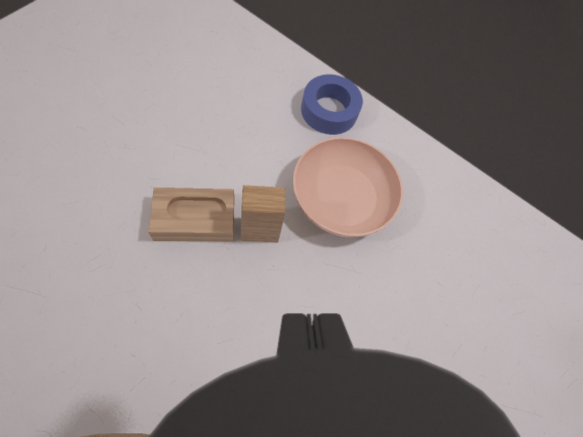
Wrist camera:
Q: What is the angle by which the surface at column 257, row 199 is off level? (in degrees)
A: 0
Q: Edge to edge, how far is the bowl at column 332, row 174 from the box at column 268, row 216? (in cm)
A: 1.4
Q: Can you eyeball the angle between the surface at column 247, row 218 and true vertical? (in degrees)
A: 0
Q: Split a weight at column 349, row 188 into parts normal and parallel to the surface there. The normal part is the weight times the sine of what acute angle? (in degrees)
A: 90
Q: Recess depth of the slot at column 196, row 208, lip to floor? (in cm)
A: 0.6
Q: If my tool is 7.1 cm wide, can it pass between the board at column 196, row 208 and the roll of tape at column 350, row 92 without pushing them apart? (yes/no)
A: Yes.
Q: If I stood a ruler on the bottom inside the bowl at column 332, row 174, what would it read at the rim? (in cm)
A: 1.9
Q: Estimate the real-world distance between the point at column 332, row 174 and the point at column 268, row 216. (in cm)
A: 9.5
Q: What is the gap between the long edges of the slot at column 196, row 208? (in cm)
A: 1.9
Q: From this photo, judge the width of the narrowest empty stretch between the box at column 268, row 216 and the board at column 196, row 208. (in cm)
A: 0.6
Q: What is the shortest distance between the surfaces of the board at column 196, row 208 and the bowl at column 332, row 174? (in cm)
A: 4.7
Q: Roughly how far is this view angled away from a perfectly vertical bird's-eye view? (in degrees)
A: 25
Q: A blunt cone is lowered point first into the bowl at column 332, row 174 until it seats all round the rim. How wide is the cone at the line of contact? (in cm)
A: 8.6
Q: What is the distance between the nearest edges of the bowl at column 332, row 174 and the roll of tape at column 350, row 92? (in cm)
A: 2.1
